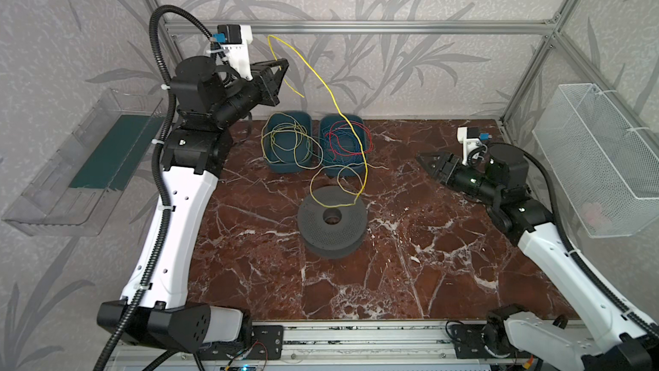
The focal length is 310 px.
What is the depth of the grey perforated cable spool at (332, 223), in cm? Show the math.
True size ≈ 19.1 cm
Edge pixels: (298, 223), (366, 223)
Size in the image = 366 − 298 = 68 px
Distance = focal length × true size ÷ size in the image = 310 × 19.1 ÷ 68 = 87.1 cm
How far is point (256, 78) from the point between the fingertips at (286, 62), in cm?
10.7
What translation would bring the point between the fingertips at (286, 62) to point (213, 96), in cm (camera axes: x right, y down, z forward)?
-8.2, 9.2, -15.3
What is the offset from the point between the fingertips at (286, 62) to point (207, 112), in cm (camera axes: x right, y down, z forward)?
-8.9, 11.6, -15.7
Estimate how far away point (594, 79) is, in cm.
81.6
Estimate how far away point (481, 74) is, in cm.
114.6
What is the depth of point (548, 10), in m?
0.945
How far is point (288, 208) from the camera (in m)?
0.989
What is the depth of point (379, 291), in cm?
83.2
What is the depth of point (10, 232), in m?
0.542
